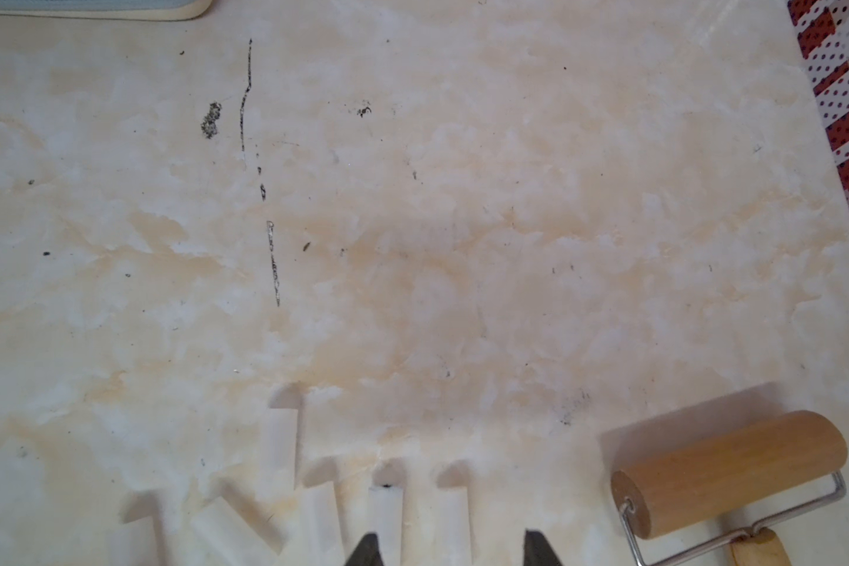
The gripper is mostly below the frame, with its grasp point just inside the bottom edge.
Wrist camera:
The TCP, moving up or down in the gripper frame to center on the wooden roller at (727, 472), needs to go 4.0 cm down.
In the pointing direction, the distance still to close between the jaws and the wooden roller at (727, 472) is 6.9 cm.
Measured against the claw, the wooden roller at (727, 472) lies right.
